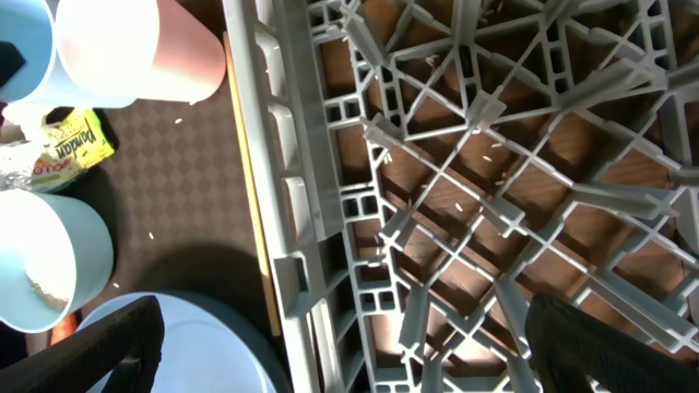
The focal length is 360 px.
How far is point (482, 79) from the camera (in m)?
0.222
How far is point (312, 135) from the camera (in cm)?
22.2
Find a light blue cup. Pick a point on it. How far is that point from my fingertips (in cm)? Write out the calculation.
Where the fingertips would meet: at (345, 325), depth ≈ 9.5 cm
Light blue cup: at (55, 249), depth ≈ 32.6 cm
Forward = object depth - fingertip depth = 32.6 - 9.5 = 23.1 cm
Right of the fingertips ≈ -27.0 cm
Down from the fingertips ≈ 1.6 cm
Total distance = sqrt(forward^2 + right^2 + down^2) = sqrt(23.1^2 + (-27.0)^2 + 1.6^2) = 35.6 cm
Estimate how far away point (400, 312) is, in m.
0.240
